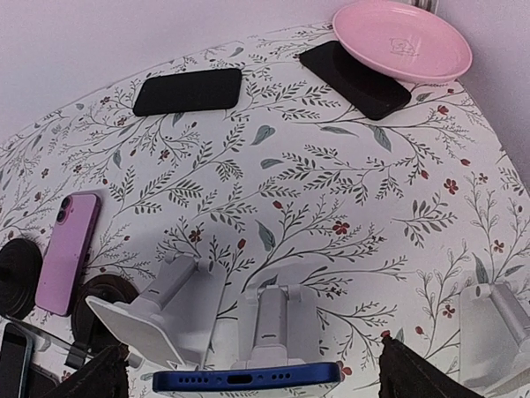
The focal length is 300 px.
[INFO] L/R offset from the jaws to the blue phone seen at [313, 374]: 2.0 cm right
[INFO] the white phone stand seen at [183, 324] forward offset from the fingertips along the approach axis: 11.7 cm
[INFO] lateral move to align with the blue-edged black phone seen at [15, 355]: 28.2 cm left
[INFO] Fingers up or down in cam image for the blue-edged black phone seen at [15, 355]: Down
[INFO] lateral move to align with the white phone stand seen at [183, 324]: 5.7 cm left
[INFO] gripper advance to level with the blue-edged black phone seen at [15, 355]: 9.7 cm
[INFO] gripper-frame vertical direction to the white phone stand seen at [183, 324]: Down
